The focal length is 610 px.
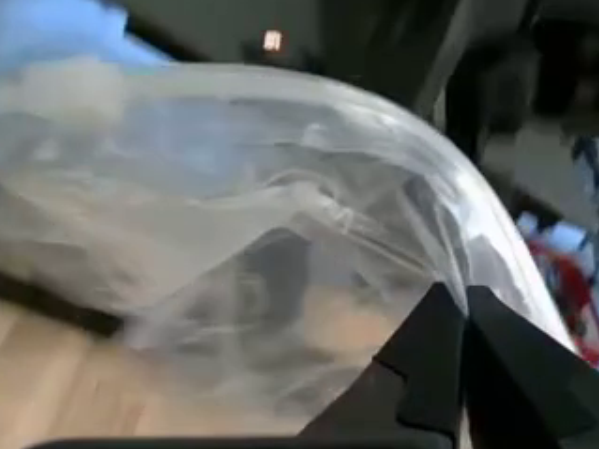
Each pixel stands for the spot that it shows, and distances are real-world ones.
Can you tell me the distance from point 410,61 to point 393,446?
0.124 meters

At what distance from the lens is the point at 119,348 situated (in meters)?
0.610

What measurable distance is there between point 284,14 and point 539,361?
96.0 centimetres

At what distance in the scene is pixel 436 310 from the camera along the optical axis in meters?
0.090

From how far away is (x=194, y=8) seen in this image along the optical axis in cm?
85.2

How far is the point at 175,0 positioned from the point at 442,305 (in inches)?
32.64

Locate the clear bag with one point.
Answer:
[440, 271]

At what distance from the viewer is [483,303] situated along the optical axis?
3.65 inches

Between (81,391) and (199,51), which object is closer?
(81,391)

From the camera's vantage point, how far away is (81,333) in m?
0.602

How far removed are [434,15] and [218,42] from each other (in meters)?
0.704

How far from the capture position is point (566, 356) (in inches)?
2.81

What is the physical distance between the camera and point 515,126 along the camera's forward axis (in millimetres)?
213

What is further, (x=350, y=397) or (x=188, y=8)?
(x=188, y=8)

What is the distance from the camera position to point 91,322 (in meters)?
0.609

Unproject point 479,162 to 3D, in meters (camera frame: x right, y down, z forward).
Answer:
(0.062, -0.021, 0.203)

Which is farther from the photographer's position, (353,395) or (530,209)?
(530,209)

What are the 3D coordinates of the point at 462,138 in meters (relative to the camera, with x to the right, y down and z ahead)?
(0.058, -0.031, 0.210)
